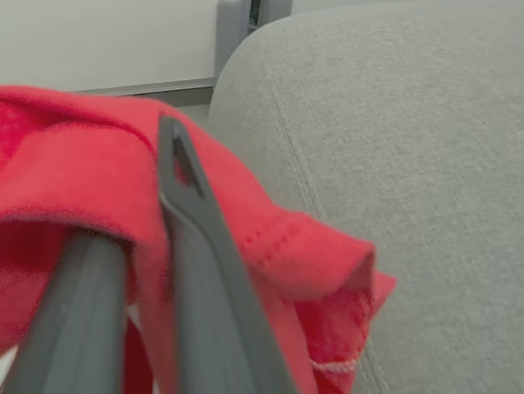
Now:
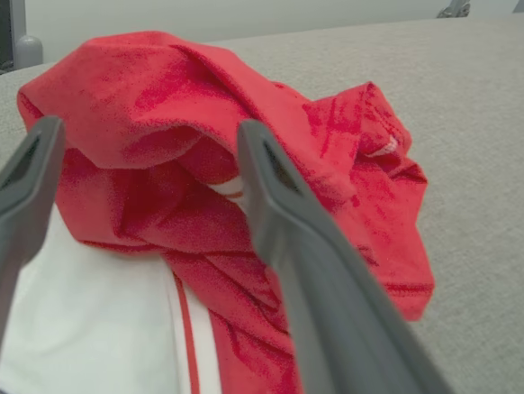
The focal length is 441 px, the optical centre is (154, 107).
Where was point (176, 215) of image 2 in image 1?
moved
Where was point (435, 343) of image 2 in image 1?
out of view
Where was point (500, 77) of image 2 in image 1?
out of view
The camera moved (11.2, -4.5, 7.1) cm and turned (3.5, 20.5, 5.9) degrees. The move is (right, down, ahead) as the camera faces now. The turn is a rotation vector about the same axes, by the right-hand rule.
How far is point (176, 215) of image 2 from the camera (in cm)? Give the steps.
Match in image 1: it moved, so can't triangulate
Depth ≈ 20.0 cm
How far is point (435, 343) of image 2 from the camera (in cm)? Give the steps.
Match in image 1: out of view, so can't triangulate
Depth ≈ 19.8 cm
